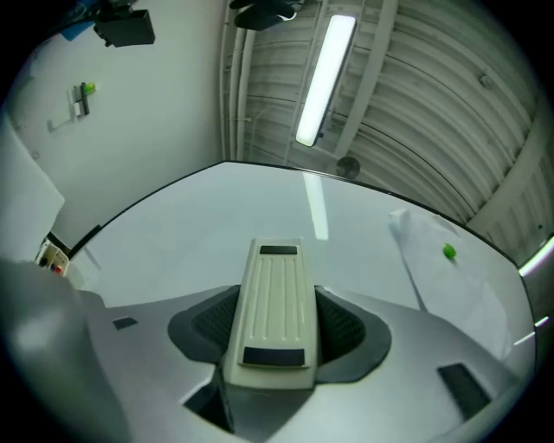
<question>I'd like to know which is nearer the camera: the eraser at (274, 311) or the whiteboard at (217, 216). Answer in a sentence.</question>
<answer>The nearer to the camera, of the eraser at (274, 311) and the whiteboard at (217, 216), is the eraser.</answer>
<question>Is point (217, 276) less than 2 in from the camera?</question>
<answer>Nope.</answer>
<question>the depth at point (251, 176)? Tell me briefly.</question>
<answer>In camera coordinates, point (251, 176) has a depth of 369 mm.</answer>
